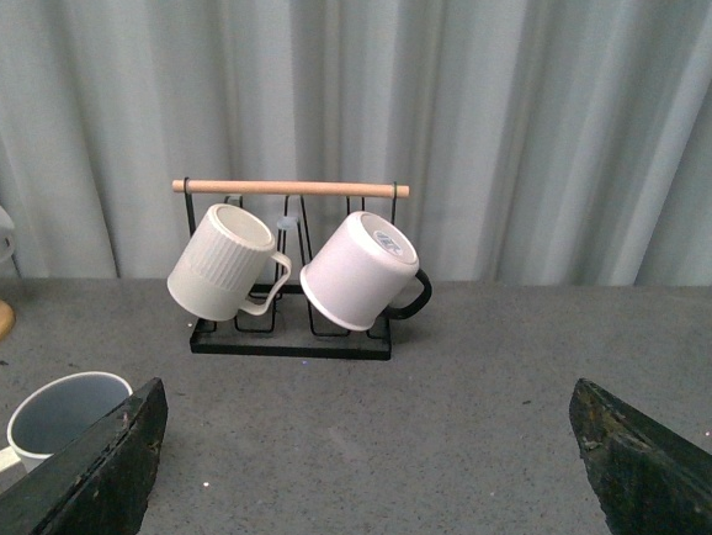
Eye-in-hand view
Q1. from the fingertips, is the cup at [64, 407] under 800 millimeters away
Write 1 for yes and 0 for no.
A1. 1

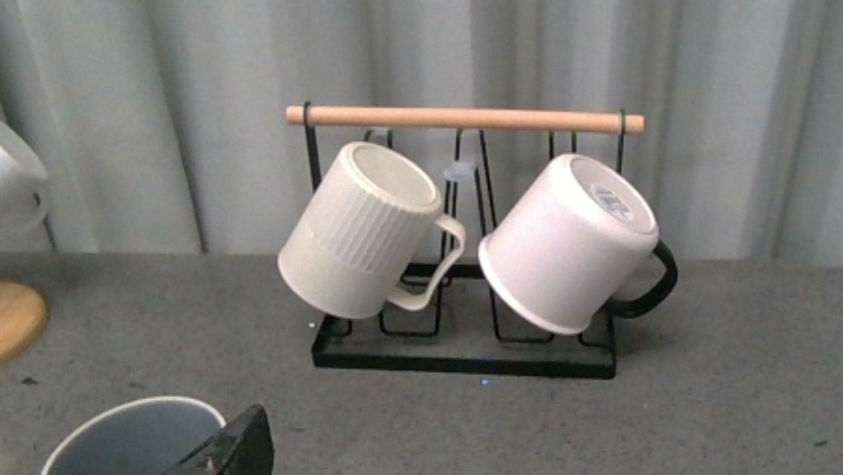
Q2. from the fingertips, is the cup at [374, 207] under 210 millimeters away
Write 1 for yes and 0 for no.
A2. 0

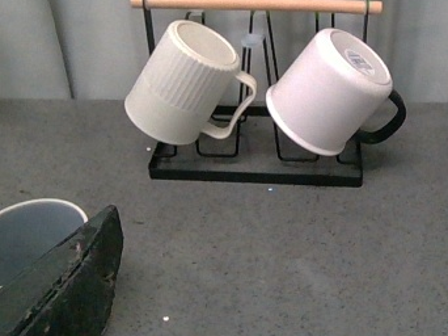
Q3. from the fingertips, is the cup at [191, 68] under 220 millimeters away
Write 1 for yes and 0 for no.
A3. 0

